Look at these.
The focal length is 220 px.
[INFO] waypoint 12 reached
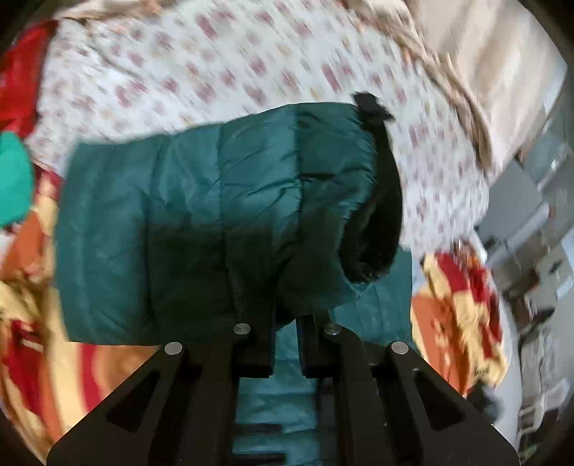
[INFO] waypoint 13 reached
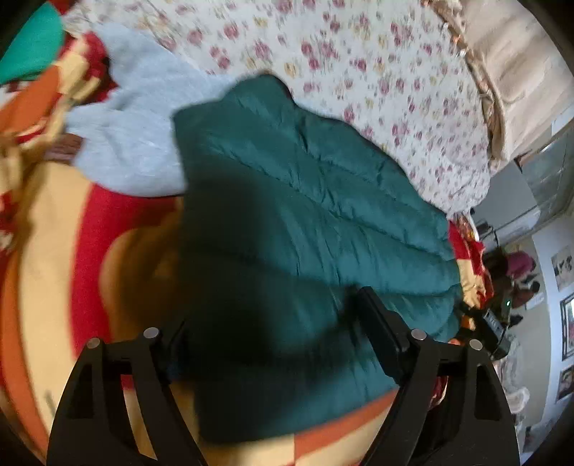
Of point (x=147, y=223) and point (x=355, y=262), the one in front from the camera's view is point (x=355, y=262).
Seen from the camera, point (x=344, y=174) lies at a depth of 0.142 m.
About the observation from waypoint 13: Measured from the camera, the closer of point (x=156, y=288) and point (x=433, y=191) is point (x=156, y=288).
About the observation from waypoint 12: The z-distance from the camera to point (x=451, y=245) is 0.632 m.
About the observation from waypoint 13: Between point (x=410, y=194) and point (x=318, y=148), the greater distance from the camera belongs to point (x=410, y=194).
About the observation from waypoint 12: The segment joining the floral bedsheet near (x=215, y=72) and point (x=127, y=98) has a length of 0.176 m.
